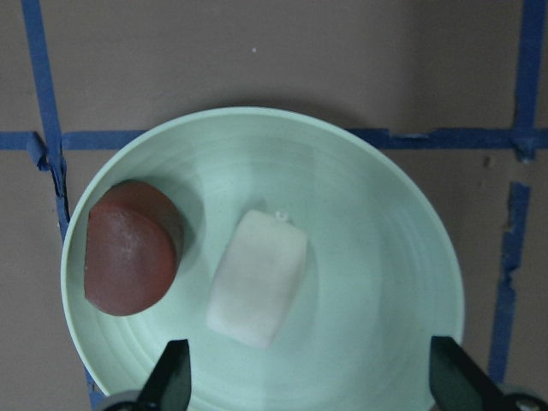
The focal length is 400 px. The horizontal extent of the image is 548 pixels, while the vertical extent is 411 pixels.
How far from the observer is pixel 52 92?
206 millimetres

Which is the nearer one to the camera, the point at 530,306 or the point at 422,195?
the point at 422,195

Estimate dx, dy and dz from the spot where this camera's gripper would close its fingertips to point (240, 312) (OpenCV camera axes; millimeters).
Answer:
(-29, -8, 26)

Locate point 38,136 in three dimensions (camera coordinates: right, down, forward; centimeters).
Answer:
(-12.8, -3.8, 21.3)

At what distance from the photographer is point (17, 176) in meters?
0.221

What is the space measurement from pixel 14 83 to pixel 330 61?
0.536ft

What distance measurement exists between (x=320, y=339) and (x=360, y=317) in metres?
0.026

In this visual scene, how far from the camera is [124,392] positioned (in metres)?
0.210

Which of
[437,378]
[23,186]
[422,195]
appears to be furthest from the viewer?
[23,186]

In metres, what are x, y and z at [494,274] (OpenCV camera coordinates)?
(0.113, 0.035, 0.205)

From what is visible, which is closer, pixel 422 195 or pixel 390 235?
pixel 422 195

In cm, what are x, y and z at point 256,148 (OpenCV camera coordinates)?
(-1.0, -2.8, 19.2)

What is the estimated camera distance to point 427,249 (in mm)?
186

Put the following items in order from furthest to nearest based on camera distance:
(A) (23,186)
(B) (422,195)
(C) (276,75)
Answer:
(A) (23,186), (C) (276,75), (B) (422,195)

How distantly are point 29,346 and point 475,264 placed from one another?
0.269 meters

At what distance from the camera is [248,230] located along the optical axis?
19.1cm

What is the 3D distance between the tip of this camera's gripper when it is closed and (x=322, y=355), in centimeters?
6.9

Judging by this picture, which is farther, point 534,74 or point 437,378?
point 534,74

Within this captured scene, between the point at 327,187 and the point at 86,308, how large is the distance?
0.468 feet

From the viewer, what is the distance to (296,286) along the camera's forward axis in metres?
0.193

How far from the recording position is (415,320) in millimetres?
201

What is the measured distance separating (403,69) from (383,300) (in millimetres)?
115

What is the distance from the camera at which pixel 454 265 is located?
0.588ft

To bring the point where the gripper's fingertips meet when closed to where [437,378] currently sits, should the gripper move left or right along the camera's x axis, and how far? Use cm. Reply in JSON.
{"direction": "right", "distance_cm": 4.4}

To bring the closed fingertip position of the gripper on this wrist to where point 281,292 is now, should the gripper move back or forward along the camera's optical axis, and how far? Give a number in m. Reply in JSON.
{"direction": "forward", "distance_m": 0.027}

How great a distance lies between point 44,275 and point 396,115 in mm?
218

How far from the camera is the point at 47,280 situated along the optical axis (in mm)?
236
